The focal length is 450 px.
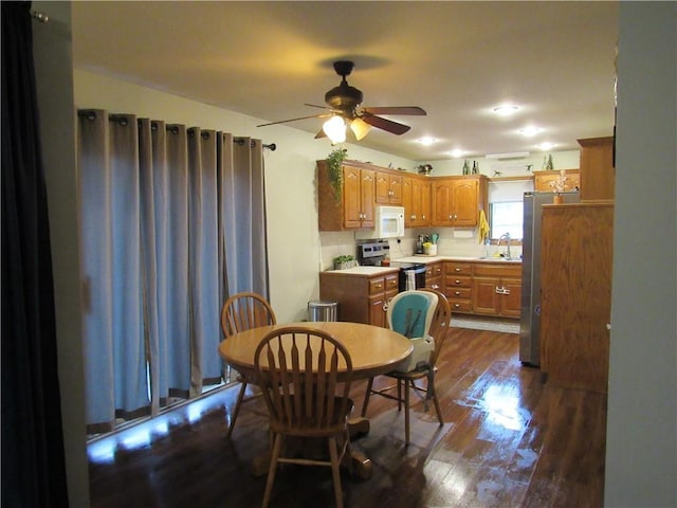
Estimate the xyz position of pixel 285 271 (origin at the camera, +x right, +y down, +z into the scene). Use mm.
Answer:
(-540, 176, 4523)

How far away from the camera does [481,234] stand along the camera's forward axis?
6863 millimetres

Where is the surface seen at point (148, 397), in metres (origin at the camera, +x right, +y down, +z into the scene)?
(-1.37, 1.03, 3.23)

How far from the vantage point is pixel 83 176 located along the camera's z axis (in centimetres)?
283

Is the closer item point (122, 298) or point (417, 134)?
point (122, 298)

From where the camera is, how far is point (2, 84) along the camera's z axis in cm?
137

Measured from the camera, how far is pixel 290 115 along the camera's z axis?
4094 millimetres

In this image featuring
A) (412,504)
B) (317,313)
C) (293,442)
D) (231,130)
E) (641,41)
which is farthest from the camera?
(317,313)

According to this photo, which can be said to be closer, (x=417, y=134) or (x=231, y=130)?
(x=231, y=130)

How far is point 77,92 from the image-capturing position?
112 inches

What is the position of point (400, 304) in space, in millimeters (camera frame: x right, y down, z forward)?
(441, 358, 3191)

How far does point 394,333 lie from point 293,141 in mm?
2562

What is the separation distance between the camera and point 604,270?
3.65 m

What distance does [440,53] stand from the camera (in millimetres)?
2607

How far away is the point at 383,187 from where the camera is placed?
5.64 metres

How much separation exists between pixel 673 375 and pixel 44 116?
7.17ft

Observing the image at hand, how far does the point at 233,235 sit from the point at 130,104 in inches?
48.2

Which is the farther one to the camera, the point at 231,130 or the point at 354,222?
the point at 354,222

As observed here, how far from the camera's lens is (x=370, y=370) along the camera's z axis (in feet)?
7.34

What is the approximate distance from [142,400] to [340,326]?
1.51m

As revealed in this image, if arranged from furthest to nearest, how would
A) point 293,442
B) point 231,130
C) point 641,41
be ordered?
point 231,130 > point 293,442 > point 641,41

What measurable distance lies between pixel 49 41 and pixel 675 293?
218cm

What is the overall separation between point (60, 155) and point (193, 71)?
1.56 m
